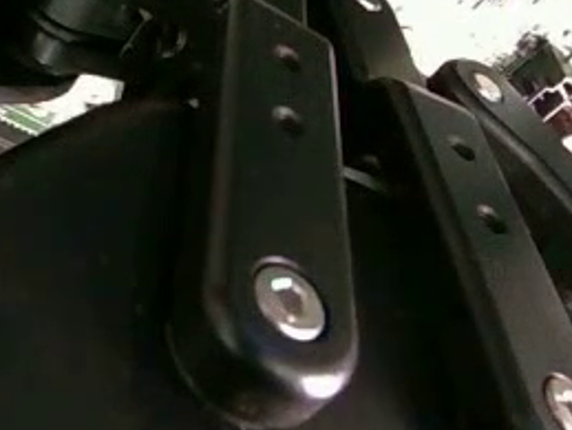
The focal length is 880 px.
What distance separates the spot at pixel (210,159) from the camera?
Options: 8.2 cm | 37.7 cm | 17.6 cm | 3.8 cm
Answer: 8.2 cm
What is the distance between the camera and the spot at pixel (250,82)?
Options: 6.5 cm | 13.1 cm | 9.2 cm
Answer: 9.2 cm
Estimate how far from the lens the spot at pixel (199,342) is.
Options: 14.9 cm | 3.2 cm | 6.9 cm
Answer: 6.9 cm
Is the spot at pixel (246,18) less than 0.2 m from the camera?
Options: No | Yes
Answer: Yes
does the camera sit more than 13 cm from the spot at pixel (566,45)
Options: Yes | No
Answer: Yes
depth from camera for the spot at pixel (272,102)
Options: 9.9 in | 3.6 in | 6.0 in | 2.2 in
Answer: 3.6 in
